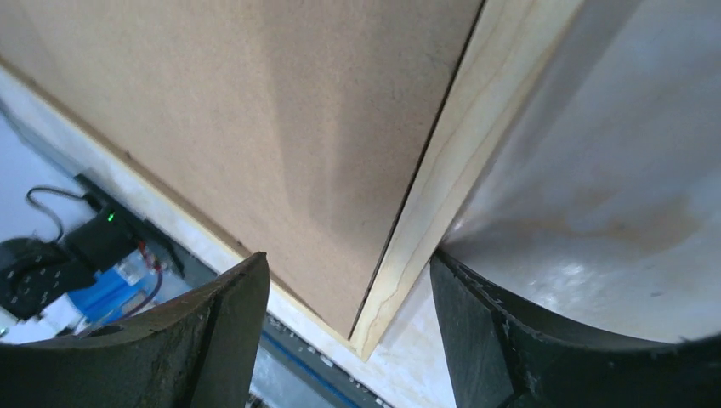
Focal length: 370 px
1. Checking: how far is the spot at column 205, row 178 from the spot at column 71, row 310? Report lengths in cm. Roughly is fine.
Straight line: 74 centimeters.
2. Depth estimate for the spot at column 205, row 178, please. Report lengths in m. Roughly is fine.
Looks like 0.24 meters.
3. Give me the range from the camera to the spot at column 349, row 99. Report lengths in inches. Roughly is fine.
About 5 inches from the camera.
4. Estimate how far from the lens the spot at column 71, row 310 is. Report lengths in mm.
Estimated at 743 millimeters.
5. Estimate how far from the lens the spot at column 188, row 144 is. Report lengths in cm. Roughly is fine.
22 centimeters or so.
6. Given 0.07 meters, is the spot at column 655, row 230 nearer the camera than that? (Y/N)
N
